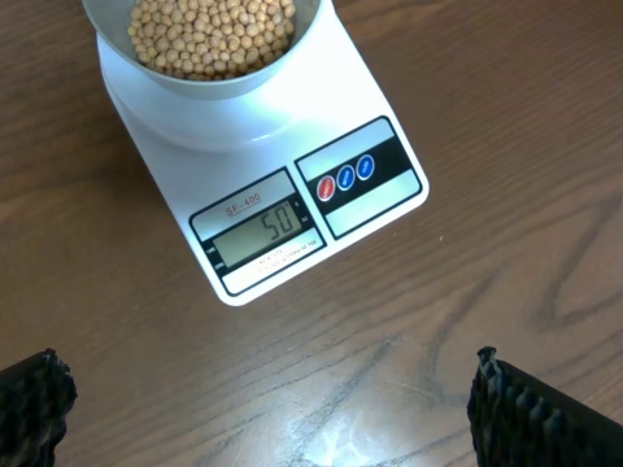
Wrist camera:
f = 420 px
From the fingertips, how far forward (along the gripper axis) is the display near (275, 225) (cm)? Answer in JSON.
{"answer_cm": 16.2}

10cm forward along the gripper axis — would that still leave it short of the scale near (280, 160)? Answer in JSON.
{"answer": true}

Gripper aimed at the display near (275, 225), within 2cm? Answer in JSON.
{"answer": false}

